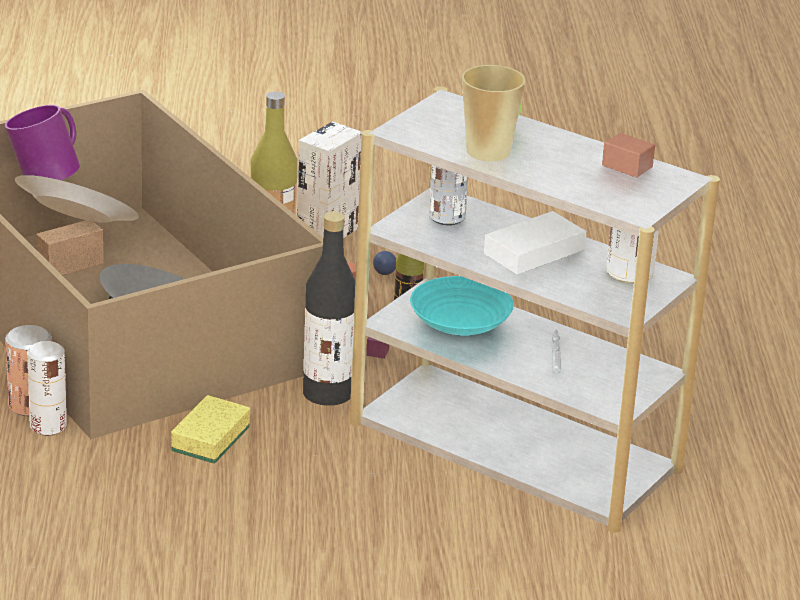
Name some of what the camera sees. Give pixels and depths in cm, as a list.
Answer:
- sponge (210, 429): 348.5 cm
- cup (491, 110): 323.6 cm

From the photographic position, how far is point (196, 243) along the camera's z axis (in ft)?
13.029

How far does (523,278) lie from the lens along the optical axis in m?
3.324

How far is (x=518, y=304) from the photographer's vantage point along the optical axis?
390.4 cm

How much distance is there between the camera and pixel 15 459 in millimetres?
3459

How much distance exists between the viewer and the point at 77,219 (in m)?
4.059

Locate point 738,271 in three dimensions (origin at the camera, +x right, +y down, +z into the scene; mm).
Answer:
(564, -48, 4031)

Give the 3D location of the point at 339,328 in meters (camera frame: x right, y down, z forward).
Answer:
(-0.089, 0.042, 3.554)

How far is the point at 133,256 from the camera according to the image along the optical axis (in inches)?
156.55

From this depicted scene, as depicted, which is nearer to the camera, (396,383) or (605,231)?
(396,383)

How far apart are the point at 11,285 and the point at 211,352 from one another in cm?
33.0

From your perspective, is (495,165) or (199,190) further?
(199,190)

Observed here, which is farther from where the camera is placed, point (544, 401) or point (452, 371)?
point (452, 371)

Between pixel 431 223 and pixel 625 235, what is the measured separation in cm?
30.8

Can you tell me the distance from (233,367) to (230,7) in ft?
4.779

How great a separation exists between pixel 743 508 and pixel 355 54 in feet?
5.246

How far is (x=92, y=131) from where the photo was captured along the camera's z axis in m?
3.994

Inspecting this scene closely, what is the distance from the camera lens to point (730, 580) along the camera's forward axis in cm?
328.6
